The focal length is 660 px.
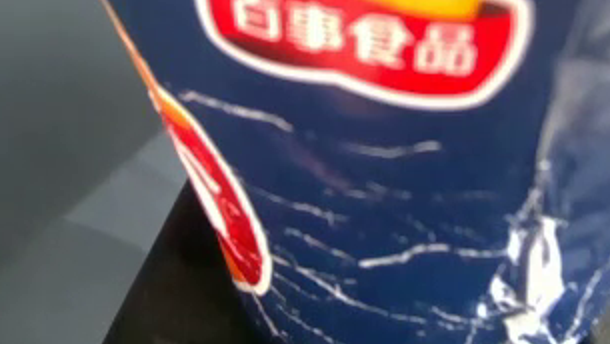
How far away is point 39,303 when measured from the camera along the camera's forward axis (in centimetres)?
27.6

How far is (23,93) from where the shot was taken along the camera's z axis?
328 mm

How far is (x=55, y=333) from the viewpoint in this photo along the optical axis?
27.0cm

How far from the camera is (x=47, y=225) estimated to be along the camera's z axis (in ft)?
0.968
